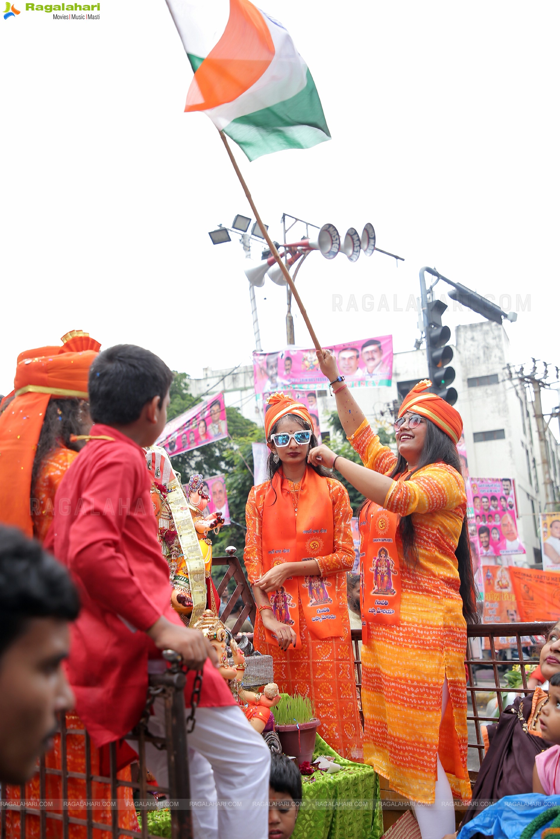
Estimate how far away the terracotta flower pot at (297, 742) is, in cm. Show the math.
Edge pixels: (298, 724), (298, 764)
True span ≈ 19.5 cm
Span in the image = 764 - 724 = 40 px
Focal length ≈ 660 px
Depth = focal length · true span / span in the image = 660 · 19.5 / 40 = 321.8 cm
